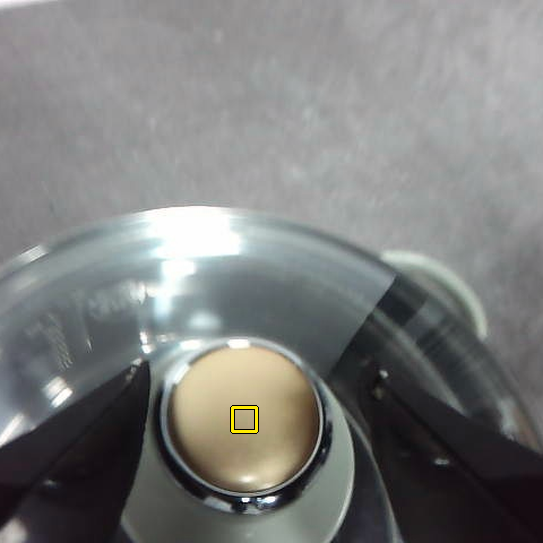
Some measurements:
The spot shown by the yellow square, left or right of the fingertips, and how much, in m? Something like 0.003m left.
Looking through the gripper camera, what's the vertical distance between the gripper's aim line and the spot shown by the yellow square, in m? Estimate: 0.008m down.
